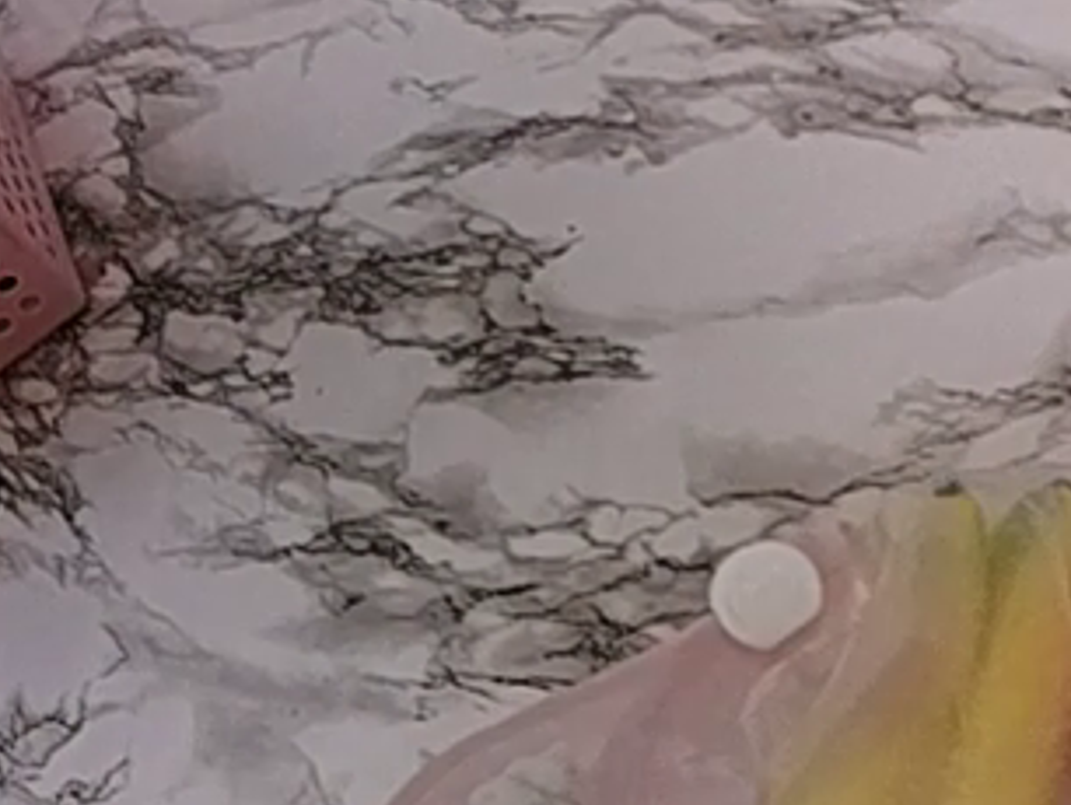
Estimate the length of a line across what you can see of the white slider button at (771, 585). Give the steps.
Real size ≈ 3.0 cm
Edges: (726, 631), (802, 555)
Apparent size = √((802 - 726)² + (631 - 555)²) = 107 px
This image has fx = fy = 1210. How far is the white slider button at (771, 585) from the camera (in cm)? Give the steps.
Distance from the camera = focal length × real size / apparent size = 1210 × 3.0 / 107 = 33.9 cm
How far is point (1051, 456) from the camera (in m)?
0.326
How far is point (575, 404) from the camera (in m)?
0.373
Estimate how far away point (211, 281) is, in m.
0.434
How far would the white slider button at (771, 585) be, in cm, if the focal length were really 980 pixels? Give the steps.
Distance from the camera = focal length × real size / apparent size = 980 × 3.0 / 107 = 27.5 cm
